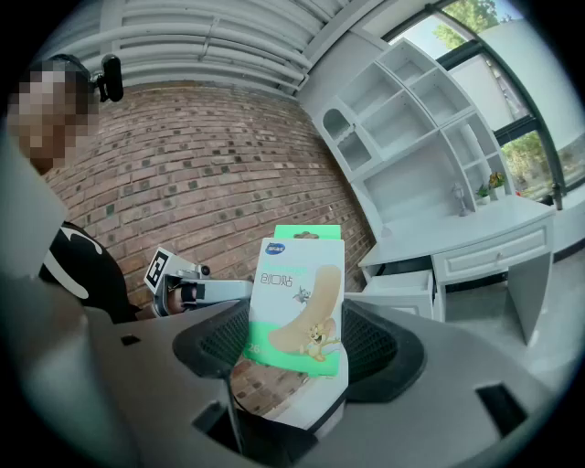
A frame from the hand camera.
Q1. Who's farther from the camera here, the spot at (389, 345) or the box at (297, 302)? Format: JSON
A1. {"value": "box at (297, 302)"}

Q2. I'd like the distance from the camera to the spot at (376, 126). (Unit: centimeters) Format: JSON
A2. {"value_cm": 82.9}

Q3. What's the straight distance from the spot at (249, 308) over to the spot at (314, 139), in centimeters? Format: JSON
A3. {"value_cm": 146.3}

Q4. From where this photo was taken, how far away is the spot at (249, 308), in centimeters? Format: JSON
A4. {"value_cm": 9.3}

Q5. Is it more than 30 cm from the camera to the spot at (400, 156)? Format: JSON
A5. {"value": true}

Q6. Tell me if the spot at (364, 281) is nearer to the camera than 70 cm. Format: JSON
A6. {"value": false}

